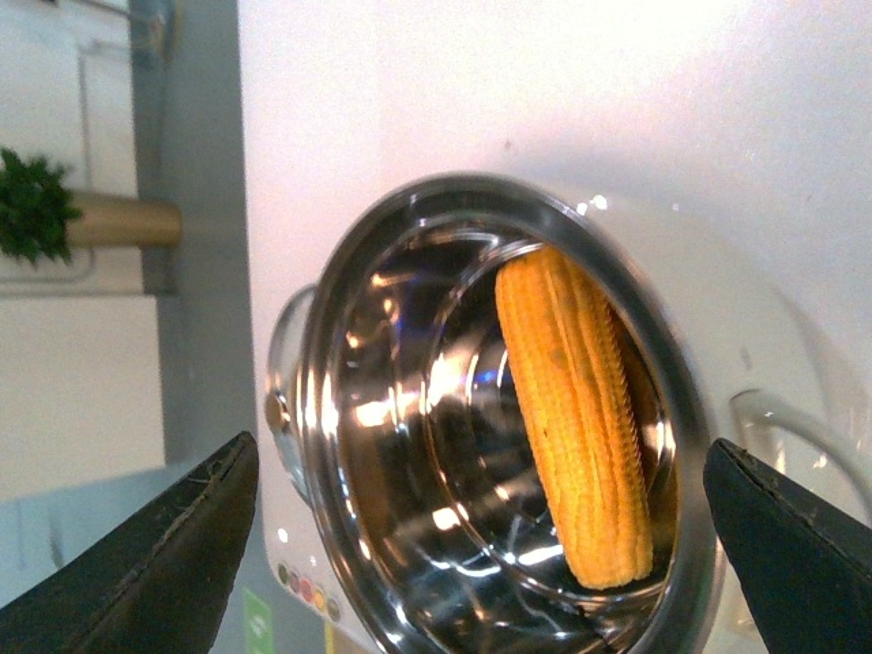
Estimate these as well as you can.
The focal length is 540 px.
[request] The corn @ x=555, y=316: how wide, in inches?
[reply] 2.0 inches
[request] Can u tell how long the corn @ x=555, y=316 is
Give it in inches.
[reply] 6.4 inches
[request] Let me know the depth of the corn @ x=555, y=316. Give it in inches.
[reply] 9.8 inches
